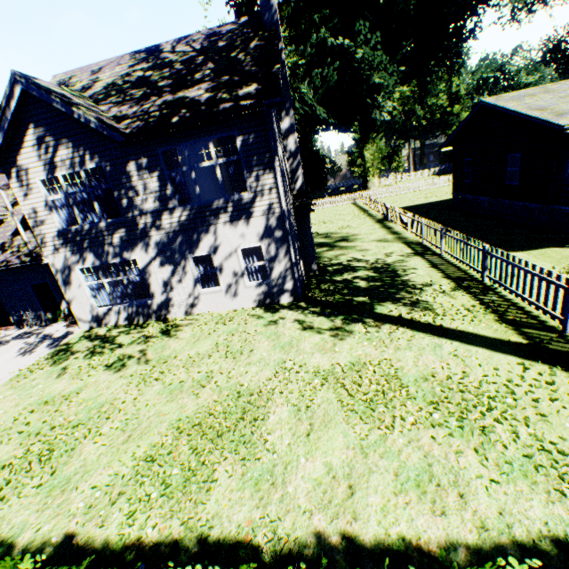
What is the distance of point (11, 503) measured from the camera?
5.23 m

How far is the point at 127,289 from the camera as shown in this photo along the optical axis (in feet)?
40.1

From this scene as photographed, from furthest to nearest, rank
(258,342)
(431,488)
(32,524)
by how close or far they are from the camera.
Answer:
(258,342), (32,524), (431,488)

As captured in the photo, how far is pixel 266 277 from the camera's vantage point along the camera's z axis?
11.6 m

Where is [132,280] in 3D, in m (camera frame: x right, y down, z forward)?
(-6.49, -0.17, 12.11)

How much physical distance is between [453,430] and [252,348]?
18.0 ft

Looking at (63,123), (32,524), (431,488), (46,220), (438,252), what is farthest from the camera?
(438,252)

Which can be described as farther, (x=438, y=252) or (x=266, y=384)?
(x=438, y=252)

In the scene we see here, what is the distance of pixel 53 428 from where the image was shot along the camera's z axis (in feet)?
22.8

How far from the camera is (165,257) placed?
1125 cm

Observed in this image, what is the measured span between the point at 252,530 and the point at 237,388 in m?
3.20

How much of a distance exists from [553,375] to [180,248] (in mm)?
11260

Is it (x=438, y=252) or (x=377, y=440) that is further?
(x=438, y=252)

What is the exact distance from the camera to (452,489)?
13.4ft

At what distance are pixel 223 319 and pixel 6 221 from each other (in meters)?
11.8

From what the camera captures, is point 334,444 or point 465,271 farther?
point 465,271

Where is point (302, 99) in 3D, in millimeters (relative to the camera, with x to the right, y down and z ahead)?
(2086, -21217, 32562)

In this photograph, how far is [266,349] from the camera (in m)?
8.46

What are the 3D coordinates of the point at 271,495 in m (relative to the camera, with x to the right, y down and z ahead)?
(-0.20, 3.33, 4.48)

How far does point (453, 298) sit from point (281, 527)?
26.8 ft

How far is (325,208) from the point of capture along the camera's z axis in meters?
38.7

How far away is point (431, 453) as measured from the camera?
4.62 m

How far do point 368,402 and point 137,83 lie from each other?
14.1 m
